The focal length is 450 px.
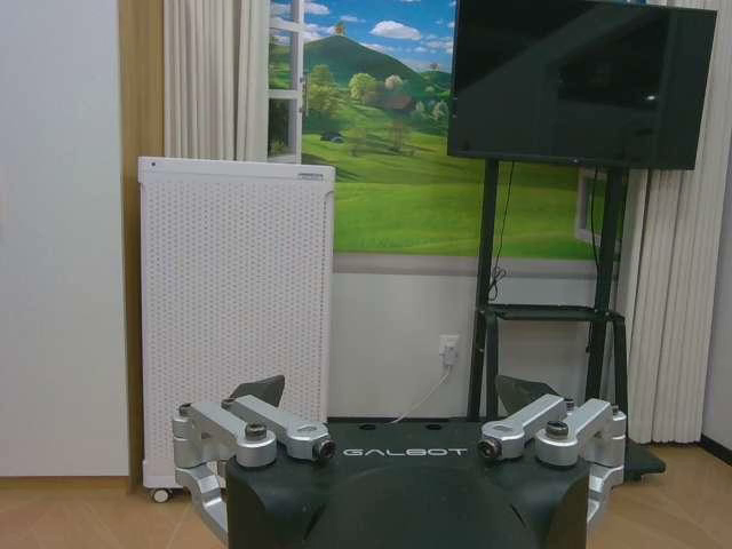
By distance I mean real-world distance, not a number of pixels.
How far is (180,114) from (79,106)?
38.3cm

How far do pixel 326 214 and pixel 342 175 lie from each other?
54.2cm

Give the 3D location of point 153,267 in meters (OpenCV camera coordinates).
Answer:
(-0.619, -0.041, 1.306)

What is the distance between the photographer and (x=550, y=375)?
2.015m

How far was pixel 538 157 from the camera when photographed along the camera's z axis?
1627 millimetres

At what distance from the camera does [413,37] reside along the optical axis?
177.9cm

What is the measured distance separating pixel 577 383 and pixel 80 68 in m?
2.186

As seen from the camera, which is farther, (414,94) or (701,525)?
(414,94)

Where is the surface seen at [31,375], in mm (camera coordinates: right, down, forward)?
(-1013, 285, 1354)

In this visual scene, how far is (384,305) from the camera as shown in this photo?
6.294ft

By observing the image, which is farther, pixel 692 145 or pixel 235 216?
pixel 692 145

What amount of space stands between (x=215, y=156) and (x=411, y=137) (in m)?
0.763

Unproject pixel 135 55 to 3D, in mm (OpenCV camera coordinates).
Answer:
(-712, -693, 1377)

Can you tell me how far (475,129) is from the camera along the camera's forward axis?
1583mm

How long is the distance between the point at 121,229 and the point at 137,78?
18.94 inches

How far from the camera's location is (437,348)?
196.0cm

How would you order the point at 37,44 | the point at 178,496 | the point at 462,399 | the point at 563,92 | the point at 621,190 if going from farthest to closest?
the point at 462,399
the point at 621,190
the point at 563,92
the point at 178,496
the point at 37,44

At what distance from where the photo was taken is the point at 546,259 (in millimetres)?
1937

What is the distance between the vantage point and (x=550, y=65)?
157.3 centimetres

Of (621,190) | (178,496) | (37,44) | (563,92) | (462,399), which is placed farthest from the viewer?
(462,399)

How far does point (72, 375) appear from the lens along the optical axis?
136.2 cm

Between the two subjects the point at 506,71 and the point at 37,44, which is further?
the point at 506,71

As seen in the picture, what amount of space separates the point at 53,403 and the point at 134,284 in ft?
1.438
